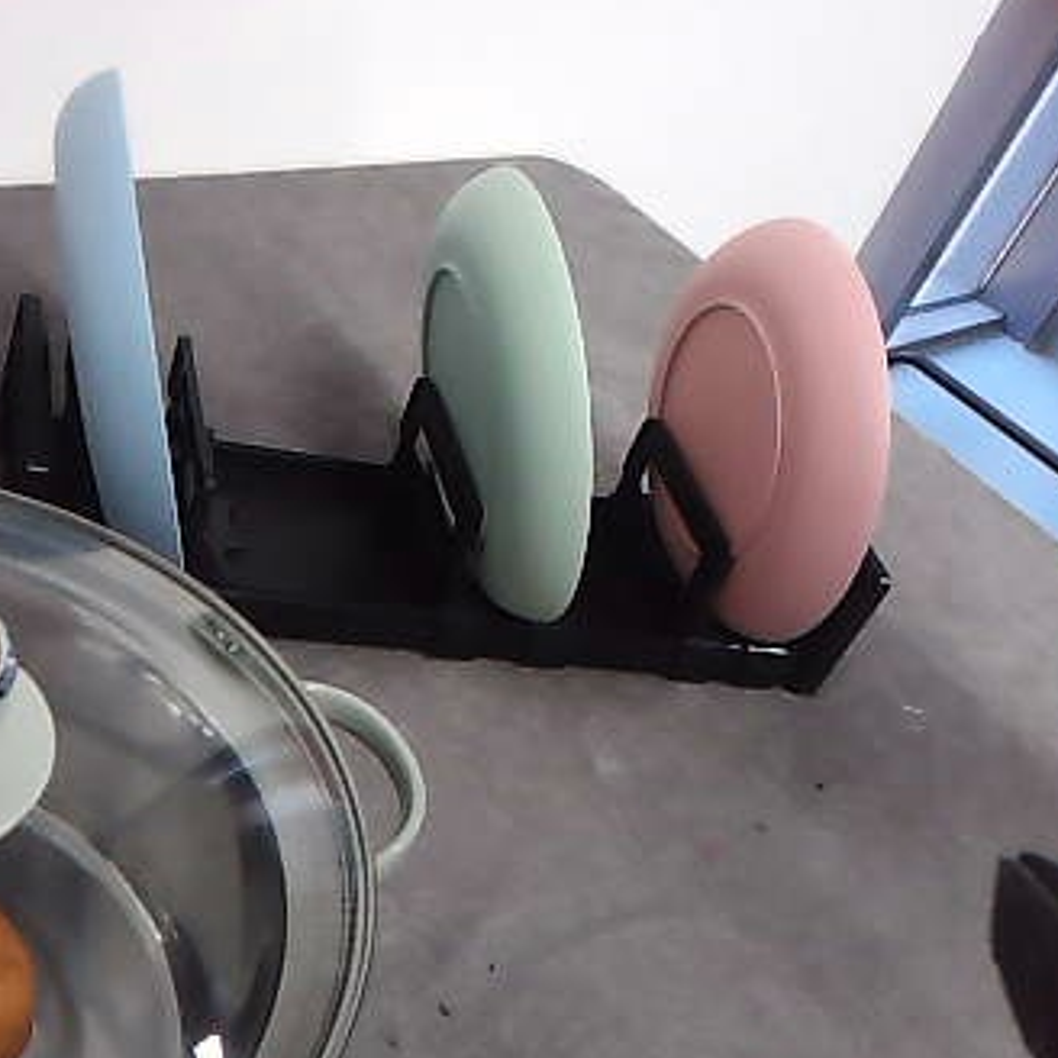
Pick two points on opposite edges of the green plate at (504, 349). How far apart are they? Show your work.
Real size ≈ 19.1 cm
Edges: (473, 181), (547, 620)
Size in pixels = √((547 - 473)² + (620 - 181)²) = 445 px
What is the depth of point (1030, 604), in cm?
90.3
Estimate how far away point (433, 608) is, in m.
0.656
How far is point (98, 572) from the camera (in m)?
0.432
